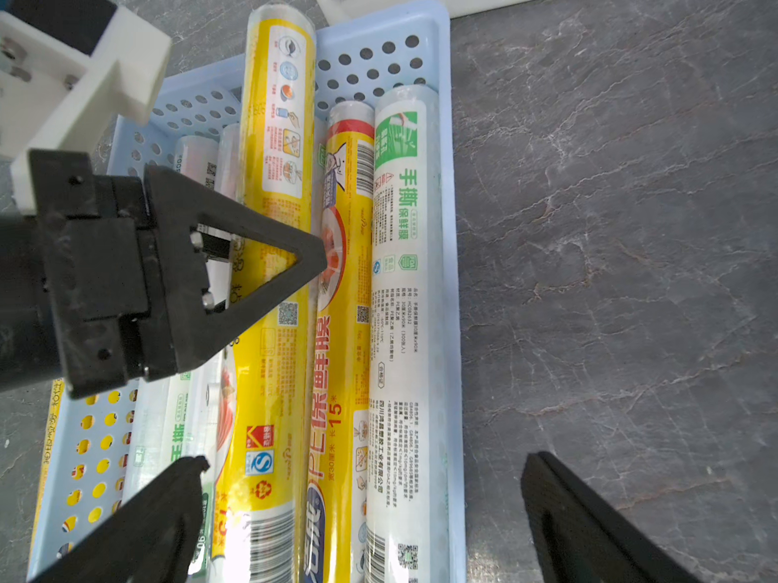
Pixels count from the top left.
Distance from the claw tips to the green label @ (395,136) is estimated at 193 mm.
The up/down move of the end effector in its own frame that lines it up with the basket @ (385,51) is 120 mm up.
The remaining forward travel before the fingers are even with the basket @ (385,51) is 196 mm.
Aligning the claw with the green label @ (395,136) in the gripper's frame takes 21 mm to the right and 74 mm up.
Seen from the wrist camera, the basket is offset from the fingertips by 14 mm to the right.
